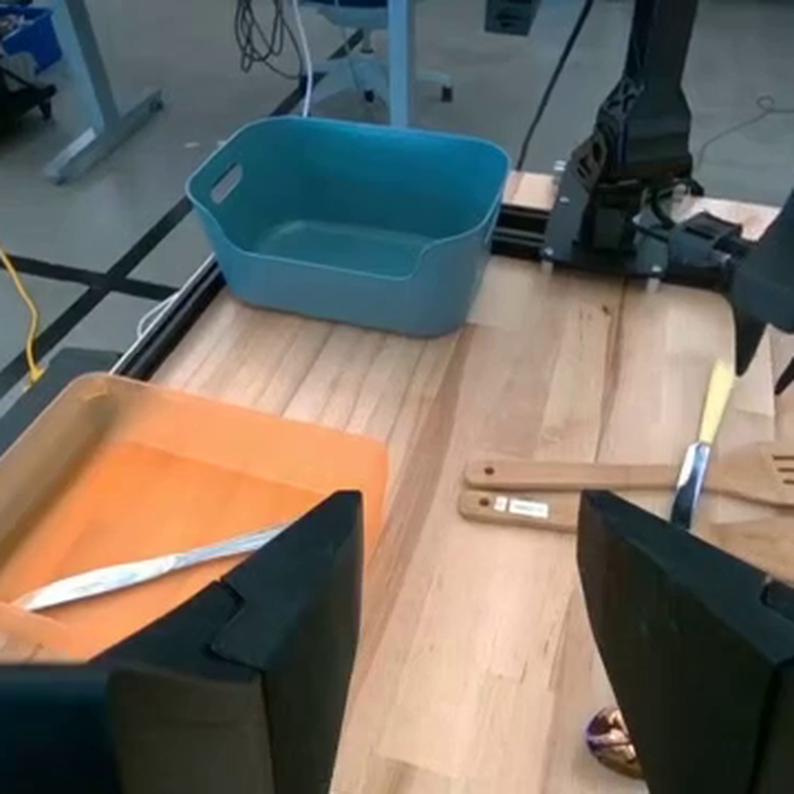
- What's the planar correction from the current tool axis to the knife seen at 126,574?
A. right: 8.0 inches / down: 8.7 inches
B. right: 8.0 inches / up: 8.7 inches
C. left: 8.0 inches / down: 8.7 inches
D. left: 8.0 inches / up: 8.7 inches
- C
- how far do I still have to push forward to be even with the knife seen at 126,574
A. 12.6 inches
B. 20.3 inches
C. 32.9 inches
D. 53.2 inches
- A
